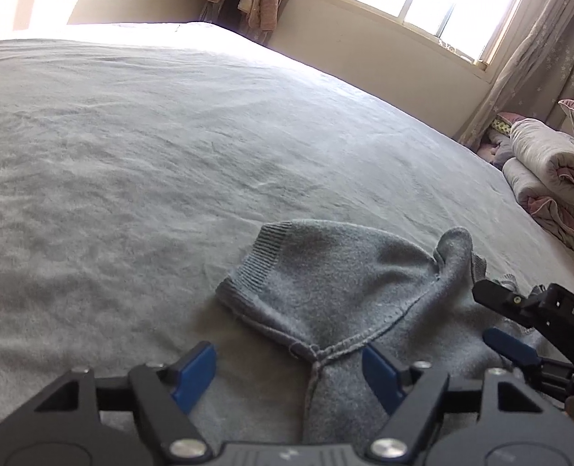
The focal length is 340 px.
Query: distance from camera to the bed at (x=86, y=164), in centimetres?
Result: 22.5
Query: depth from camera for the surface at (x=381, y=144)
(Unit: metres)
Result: 0.604
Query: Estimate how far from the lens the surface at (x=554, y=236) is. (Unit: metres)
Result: 0.764
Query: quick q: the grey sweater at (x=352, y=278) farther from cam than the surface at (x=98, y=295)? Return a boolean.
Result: true
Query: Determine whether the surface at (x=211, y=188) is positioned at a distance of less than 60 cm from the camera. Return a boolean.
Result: true
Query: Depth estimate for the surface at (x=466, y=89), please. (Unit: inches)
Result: 75.8
